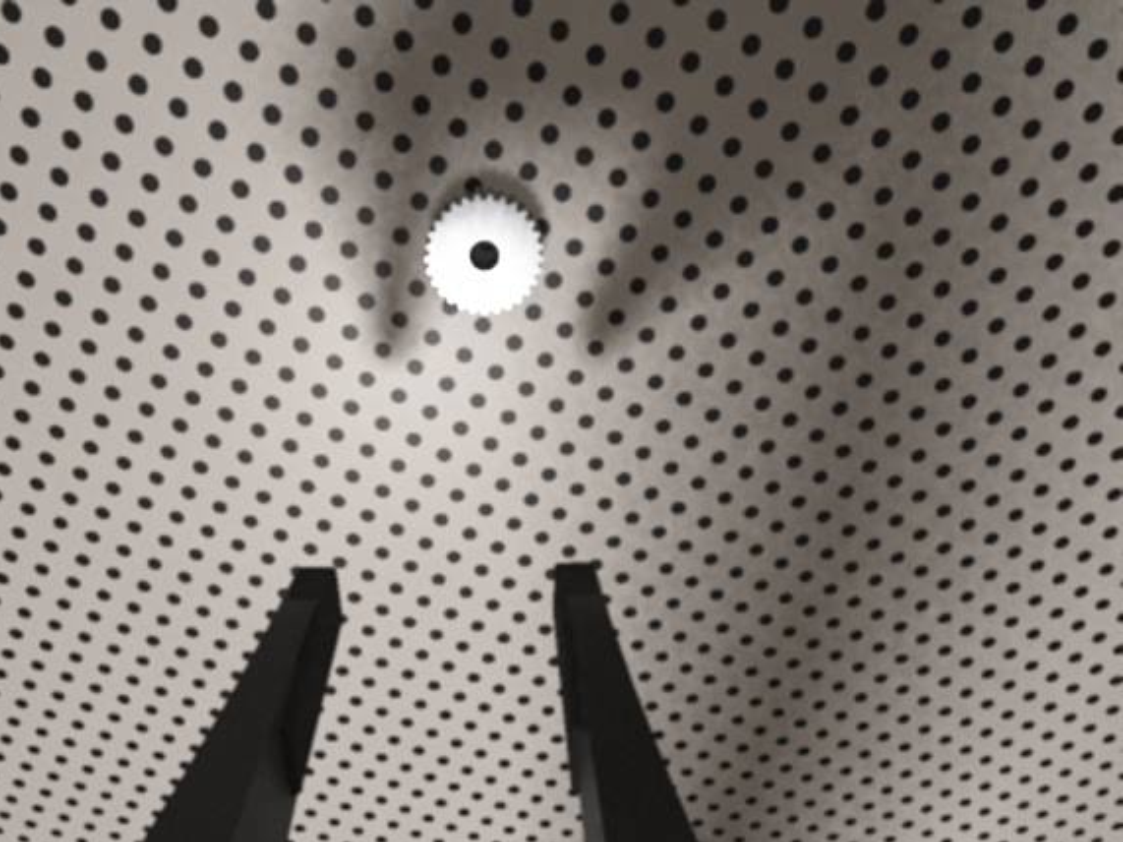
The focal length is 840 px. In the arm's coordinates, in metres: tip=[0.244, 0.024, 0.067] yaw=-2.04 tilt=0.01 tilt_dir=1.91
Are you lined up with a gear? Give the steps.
Gear: pixel (474, 272)
Where the gripper would land: (460, 425)
Gap right in the image ~ 0.005 m
Gap up in the image ~ 0.043 m
Image right, in the arm's axes = (cos(yaw), sin(yaw)) = (cos(-2.04), sin(-2.04)) = (-0.452, -0.892)
Image up, in the arm's axes = (-sin(yaw), cos(yaw)) = (0.892, -0.452)
Move = gap right * image right + gap up * image up = 0.005 * (-0.452, -0.892) + 0.043 * (0.892, -0.452) = (0.036, -0.024) m
Target = tip + move = (0.244, 0.024) + (0.036, -0.024) = (0.280, 0.000) m
Length of the move = sqrt(0.036**2 + (-0.024)**2) = 0.043 m
Lined up (within 0.02 m)? 0.043 >= 0.02, so no
